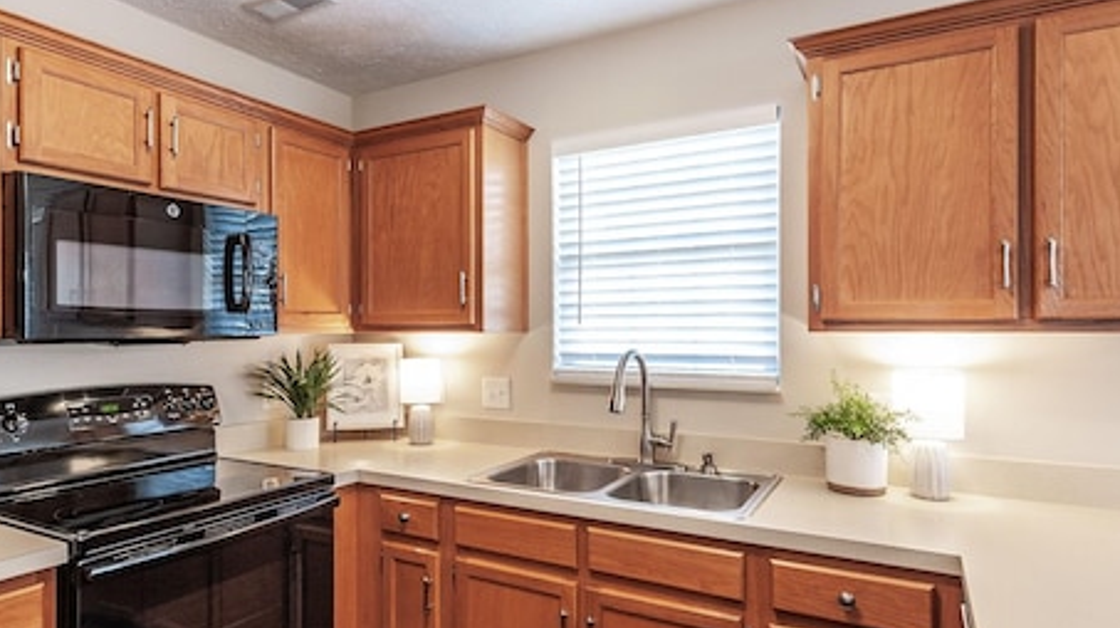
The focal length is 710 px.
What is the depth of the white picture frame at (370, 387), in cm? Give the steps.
Edge pixels: (365, 342), (365, 431)
Physical span ≈ 36.5 cm
Span in pixels = 431 - 342 = 89 px
Depth = focal length · physical span / span in pixels = 710 · 36.5 / 89 = 291.2 cm
